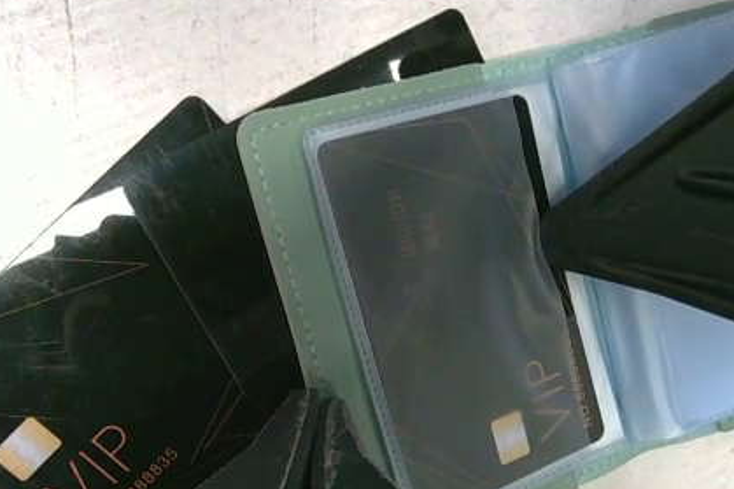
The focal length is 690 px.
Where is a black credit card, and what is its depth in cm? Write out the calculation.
Pixel: (479, 375)
Opposite edges: (416, 119), (502, 486)
Span in pixels = √((502 − 416)² + (486 − 119)²) = 377 px
True span ≈ 8.7 cm
Depth = focal length × true span / span in pixels = 690 × 8.7 / 377 = 15.9 cm
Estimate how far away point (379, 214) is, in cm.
15.0
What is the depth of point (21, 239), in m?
0.134
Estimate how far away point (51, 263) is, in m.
0.136
